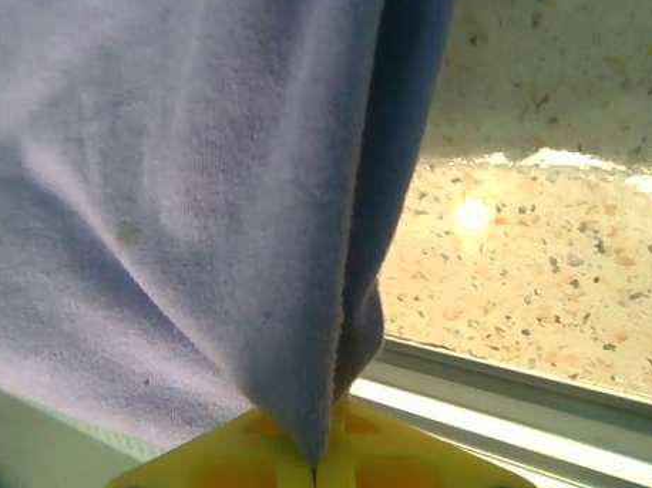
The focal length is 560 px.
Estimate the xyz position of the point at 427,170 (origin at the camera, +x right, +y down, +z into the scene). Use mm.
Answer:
(26, -19, 143)

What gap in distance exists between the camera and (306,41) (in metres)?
0.112

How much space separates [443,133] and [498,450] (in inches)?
4.22

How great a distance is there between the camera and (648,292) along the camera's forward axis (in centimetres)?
13.0

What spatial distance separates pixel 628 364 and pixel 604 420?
2.2 centimetres

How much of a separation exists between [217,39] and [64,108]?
0.242ft

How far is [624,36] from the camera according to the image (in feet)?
0.347

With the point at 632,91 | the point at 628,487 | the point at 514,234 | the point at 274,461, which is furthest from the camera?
the point at 628,487

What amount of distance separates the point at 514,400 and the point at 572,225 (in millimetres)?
61

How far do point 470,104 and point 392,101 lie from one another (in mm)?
27

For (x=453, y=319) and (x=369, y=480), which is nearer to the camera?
(x=369, y=480)

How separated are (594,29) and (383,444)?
8.8 centimetres

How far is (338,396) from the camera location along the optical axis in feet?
0.307

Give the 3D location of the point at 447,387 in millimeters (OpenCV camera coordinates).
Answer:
(38, 45, 176)

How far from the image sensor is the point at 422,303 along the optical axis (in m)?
0.167

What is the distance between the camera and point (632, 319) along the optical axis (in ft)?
0.446

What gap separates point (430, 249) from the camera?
155mm

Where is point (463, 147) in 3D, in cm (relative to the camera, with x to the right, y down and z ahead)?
(3.3, -2.3, 13.4)

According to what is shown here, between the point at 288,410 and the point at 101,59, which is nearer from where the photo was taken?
the point at 288,410

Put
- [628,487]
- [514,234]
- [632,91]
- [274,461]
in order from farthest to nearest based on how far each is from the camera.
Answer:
[628,487] > [514,234] > [632,91] > [274,461]

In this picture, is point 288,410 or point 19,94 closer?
point 288,410

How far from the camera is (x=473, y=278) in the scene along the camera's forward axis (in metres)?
0.153

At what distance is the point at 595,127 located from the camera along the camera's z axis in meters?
0.117
